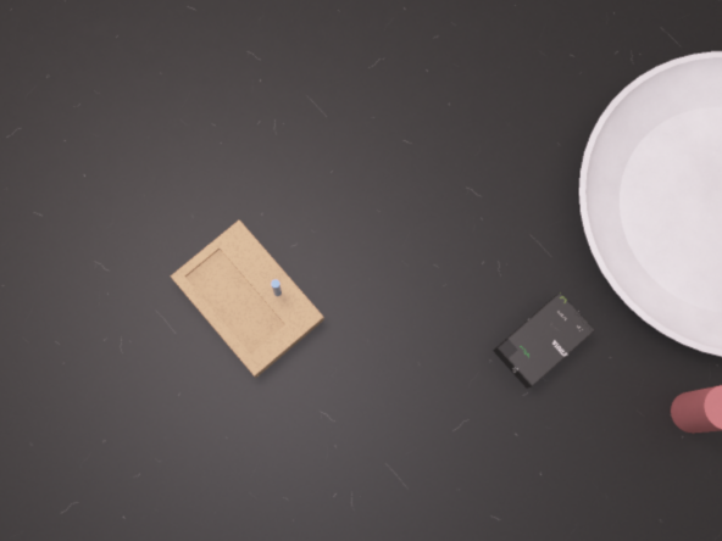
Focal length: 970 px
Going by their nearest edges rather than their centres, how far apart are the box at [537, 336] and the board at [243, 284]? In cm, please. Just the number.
13.3
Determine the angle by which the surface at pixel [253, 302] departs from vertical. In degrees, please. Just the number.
89
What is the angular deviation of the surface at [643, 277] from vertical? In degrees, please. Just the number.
64
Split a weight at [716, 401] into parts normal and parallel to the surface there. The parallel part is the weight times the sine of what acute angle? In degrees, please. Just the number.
0
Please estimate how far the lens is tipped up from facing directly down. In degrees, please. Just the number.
11
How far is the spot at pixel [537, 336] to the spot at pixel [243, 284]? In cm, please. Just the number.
22.8
